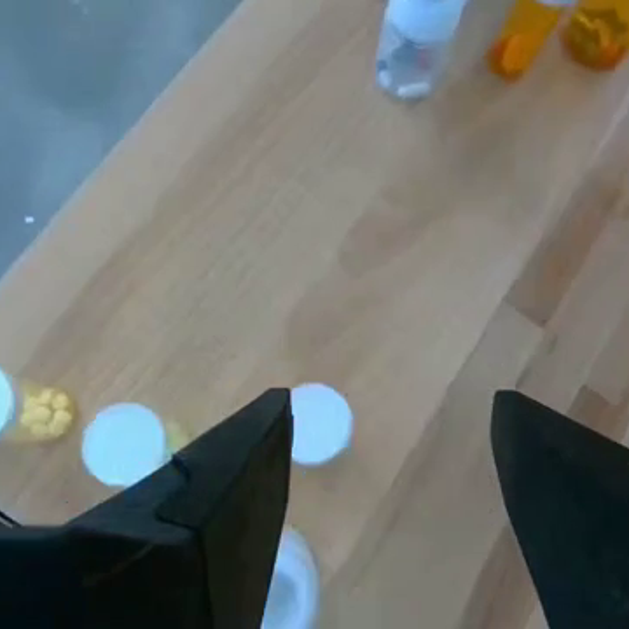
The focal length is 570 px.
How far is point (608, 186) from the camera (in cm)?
46.1
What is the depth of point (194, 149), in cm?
27.9
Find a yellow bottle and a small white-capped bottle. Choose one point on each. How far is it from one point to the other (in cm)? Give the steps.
Yellow bottle: at (610, 25), depth ≈ 28.4 cm
Small white-capped bottle: at (414, 58), depth ≈ 27.1 cm
Difference across the image ≈ 10.4 cm
Depth difference = 28.4 - 27.1 = 1.3 cm
Total distance = √(difference across the image² + depth difference²) = √(10.4² + 1.3²) = 10.5 cm
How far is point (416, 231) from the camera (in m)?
0.277
